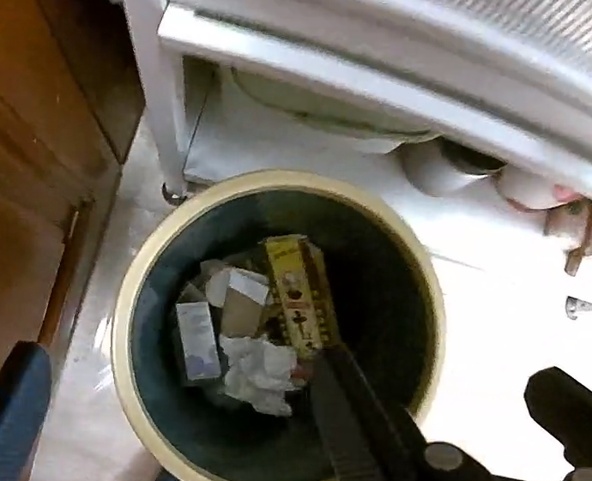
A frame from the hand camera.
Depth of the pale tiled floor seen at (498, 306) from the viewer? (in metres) 0.658 m
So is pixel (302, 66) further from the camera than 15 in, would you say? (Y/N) N
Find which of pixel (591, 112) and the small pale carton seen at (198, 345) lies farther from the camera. the small pale carton seen at (198, 345)
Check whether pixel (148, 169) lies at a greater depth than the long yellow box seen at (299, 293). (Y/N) Y
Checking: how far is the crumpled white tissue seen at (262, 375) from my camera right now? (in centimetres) 50.2 cm
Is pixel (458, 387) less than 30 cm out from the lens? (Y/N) N
